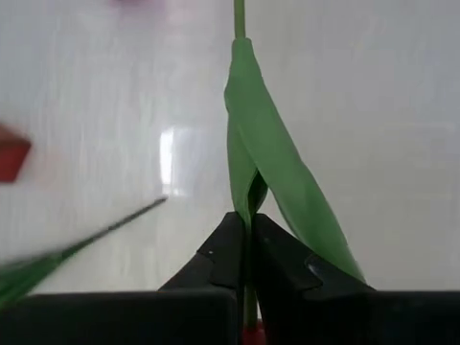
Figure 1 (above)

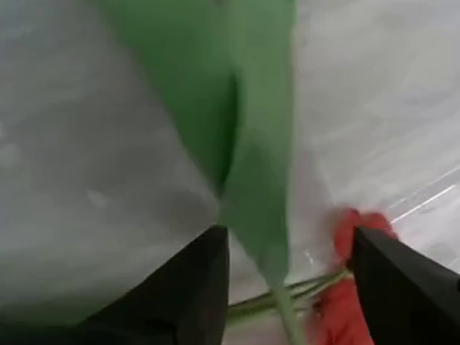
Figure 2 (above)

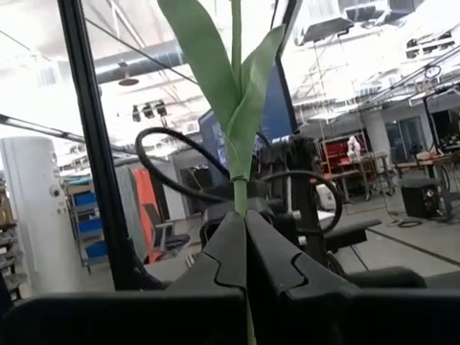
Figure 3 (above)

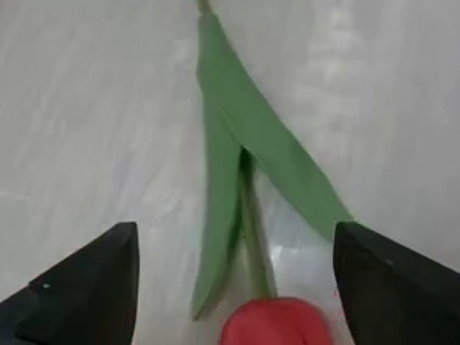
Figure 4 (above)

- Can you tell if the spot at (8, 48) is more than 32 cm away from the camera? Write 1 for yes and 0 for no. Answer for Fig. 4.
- 0
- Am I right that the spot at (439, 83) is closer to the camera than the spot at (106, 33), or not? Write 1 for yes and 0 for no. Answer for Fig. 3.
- 0
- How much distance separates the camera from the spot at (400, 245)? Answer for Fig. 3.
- around 369.4 cm
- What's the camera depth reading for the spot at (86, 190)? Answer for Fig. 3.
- around 464.4 cm
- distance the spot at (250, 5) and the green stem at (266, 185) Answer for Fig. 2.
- around 4.4 cm
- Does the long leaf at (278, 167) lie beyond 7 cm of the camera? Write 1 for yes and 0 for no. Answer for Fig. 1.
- 1
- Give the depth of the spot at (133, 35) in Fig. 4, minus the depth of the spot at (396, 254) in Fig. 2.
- 11.1 cm
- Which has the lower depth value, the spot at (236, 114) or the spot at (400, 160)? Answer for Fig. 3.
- the spot at (236, 114)
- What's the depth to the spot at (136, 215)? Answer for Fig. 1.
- around 31.8 cm
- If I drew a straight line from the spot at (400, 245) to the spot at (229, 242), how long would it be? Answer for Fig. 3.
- around 420.6 cm
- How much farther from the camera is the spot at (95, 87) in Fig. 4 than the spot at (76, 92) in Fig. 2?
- 11.0 cm
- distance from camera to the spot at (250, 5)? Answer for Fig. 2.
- around 8.2 cm
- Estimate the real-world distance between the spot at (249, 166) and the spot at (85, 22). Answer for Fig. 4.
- around 9.4 cm
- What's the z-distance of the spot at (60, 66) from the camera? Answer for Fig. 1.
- around 31.7 cm
